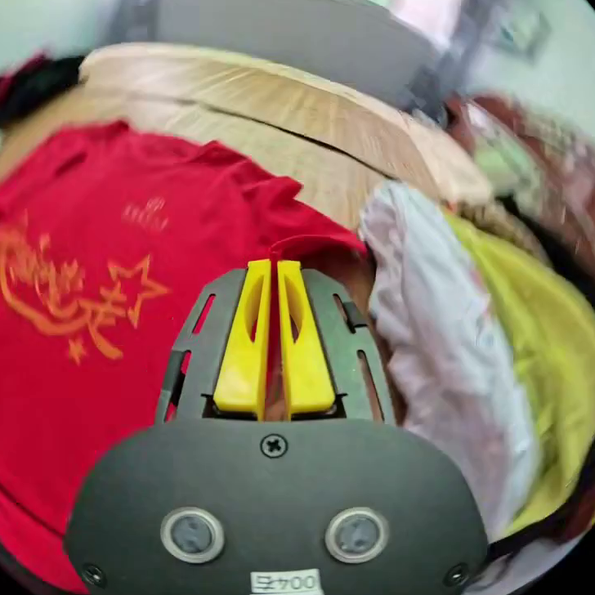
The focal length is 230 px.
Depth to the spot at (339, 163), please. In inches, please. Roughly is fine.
17
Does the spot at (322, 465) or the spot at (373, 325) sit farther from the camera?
spot at (373, 325)
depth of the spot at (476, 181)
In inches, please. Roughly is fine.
28
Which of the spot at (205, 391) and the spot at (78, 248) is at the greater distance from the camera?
spot at (78, 248)
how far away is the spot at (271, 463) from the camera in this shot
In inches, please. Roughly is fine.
2
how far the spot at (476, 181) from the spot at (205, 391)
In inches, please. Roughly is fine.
45
